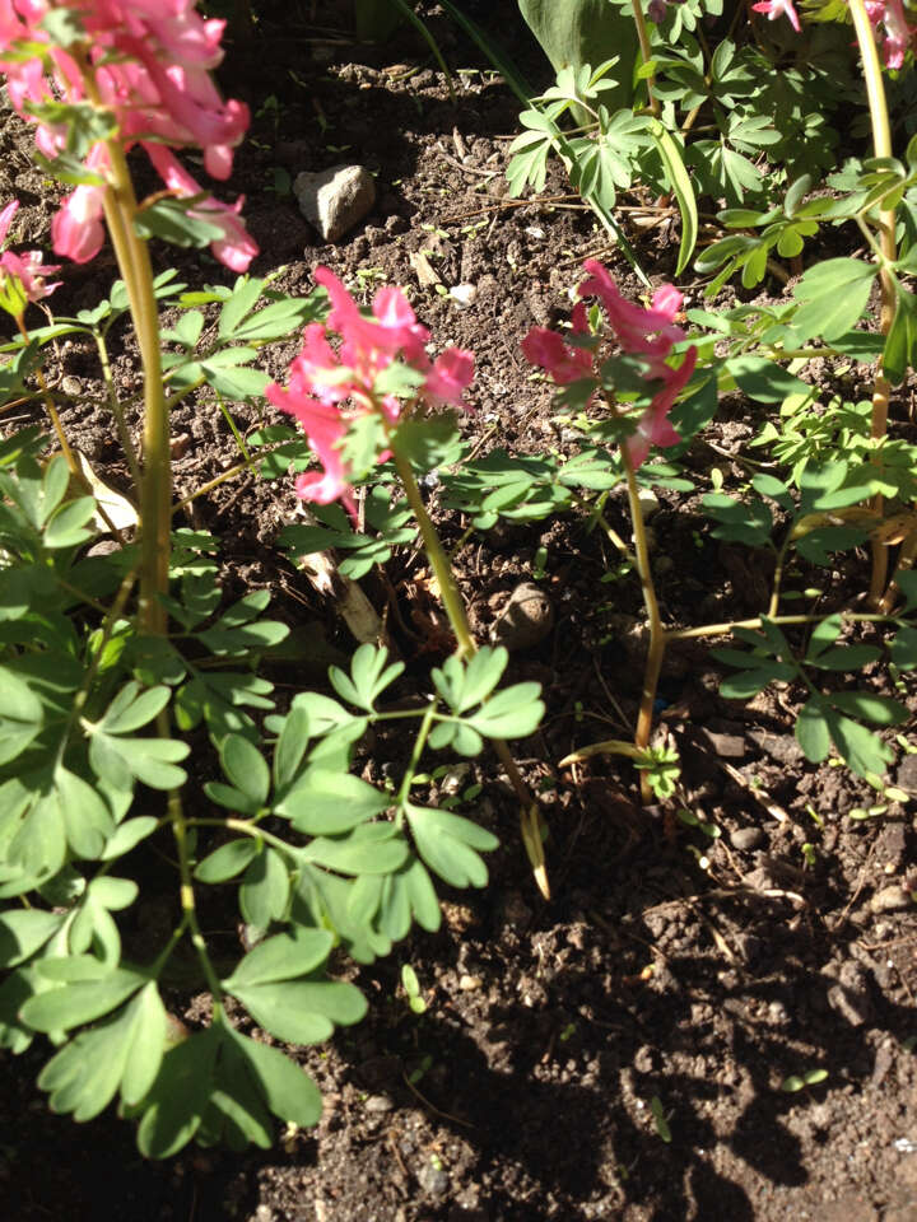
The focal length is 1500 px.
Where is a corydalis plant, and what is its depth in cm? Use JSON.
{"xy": [367, 435], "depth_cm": 32.6}
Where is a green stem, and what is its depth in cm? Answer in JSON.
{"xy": [154, 388], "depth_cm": 36.3}
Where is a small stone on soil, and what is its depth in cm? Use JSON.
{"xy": [335, 197], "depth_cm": 54.7}
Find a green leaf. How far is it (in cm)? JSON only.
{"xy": [679, 191], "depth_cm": 49.5}
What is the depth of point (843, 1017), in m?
0.389
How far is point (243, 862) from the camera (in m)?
0.334
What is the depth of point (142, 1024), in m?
0.322
